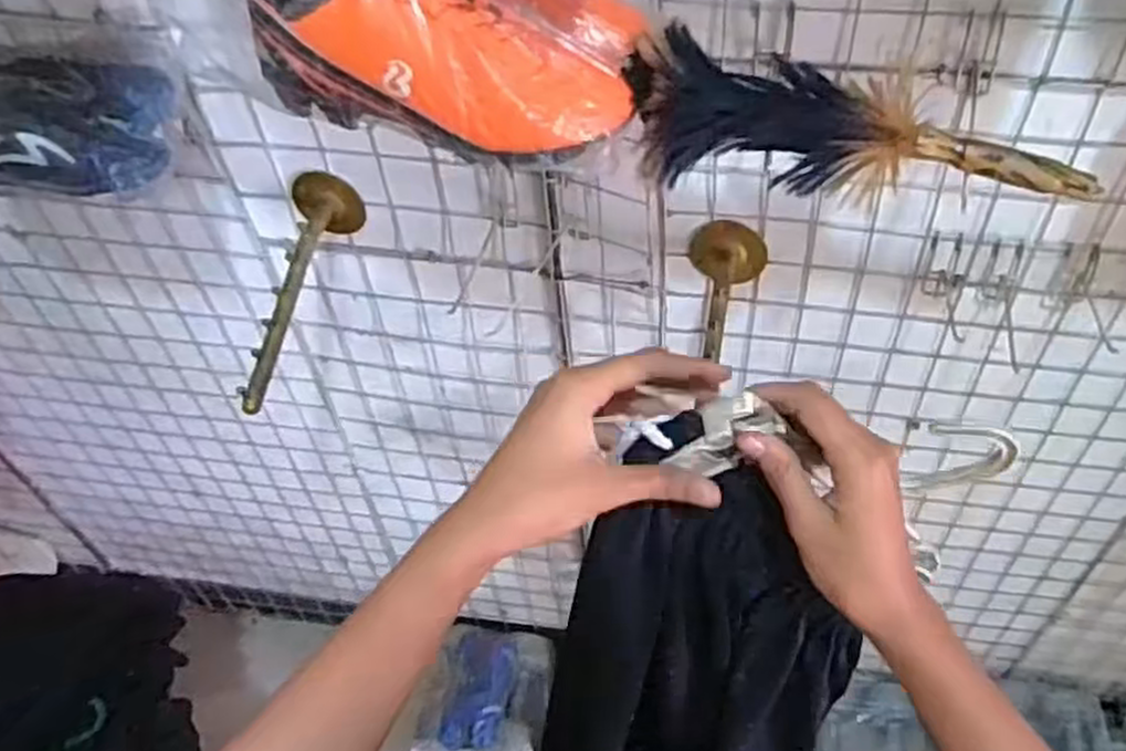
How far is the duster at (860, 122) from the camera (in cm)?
56.1
